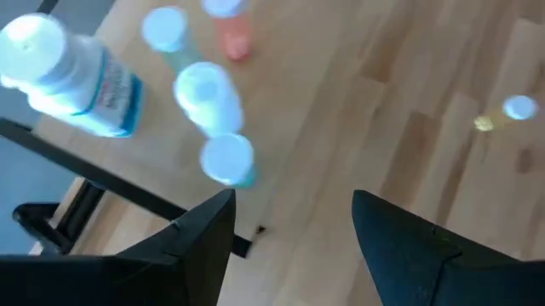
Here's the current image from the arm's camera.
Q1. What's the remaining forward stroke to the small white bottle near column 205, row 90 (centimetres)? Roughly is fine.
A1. around 6 centimetres

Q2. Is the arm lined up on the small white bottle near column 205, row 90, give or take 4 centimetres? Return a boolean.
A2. false

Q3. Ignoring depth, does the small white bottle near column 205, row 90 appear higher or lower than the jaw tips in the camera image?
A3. higher

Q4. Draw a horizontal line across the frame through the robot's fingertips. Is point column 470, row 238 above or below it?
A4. below

